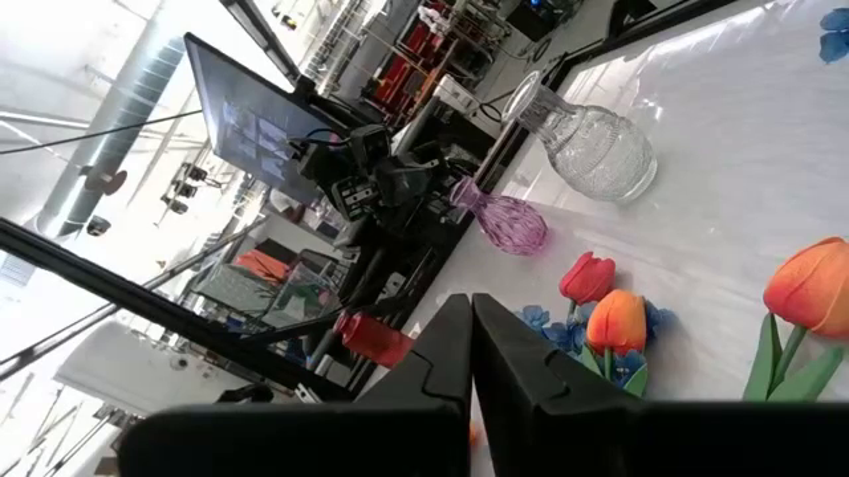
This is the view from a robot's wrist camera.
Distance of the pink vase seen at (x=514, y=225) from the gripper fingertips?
Distance from the claw tips to the pink vase seen at (x=514, y=225) is estimated at 36.4 cm.

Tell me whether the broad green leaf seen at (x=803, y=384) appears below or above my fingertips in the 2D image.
In the 2D image, the broad green leaf seen at (x=803, y=384) is below the fingertips.

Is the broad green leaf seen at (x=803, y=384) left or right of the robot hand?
To line up with the broad green leaf seen at (x=803, y=384), the gripper must shift right.

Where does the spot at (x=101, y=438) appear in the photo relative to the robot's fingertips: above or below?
In the photo, the spot at (x=101, y=438) is below the robot's fingertips.

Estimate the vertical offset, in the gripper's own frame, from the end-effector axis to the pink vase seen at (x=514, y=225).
The up/down offset of the pink vase seen at (x=514, y=225) from the tool axis, in the end effector's frame, is 9.2 cm down.

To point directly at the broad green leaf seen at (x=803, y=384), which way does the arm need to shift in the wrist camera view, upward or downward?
For pointing at the broad green leaf seen at (x=803, y=384), the required shift in the wrist image is down.

